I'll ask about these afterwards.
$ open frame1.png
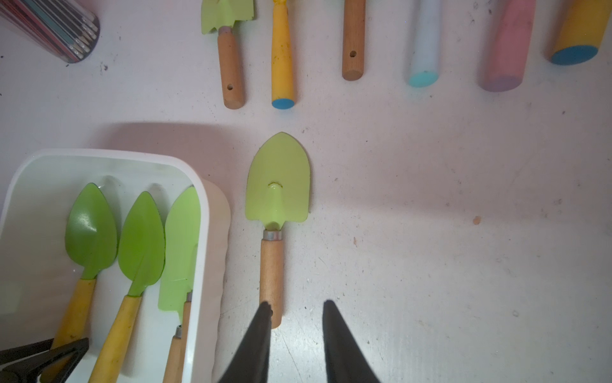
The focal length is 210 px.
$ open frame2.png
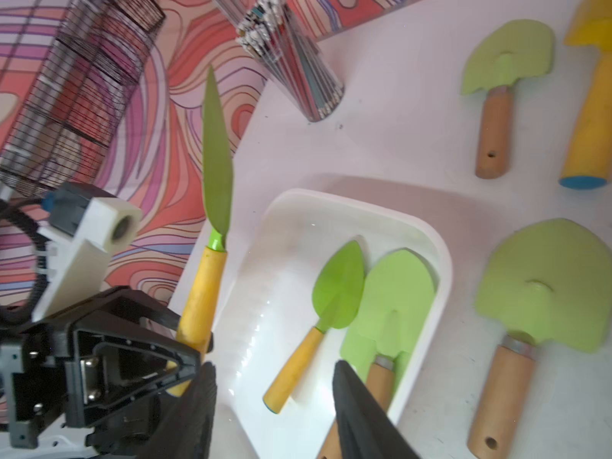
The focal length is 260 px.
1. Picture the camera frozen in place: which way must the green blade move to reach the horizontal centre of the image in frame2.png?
left
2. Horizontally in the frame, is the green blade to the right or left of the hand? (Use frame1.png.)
left
